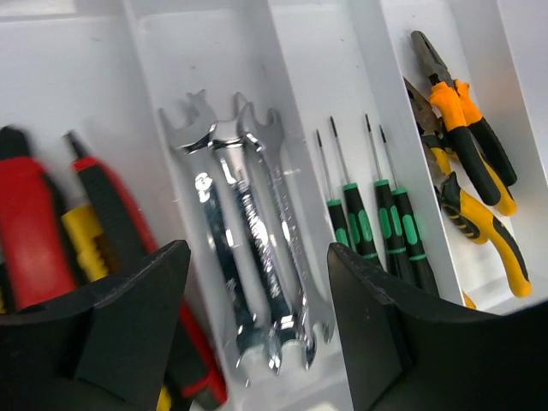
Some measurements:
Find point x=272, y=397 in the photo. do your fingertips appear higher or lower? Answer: higher
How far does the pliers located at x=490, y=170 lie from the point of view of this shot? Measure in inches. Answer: 9.8 in
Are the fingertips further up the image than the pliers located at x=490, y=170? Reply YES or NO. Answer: NO
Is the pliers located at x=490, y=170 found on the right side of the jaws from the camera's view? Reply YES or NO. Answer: YES
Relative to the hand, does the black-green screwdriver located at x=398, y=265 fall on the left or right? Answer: right
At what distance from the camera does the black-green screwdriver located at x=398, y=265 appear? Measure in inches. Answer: 9.0 in
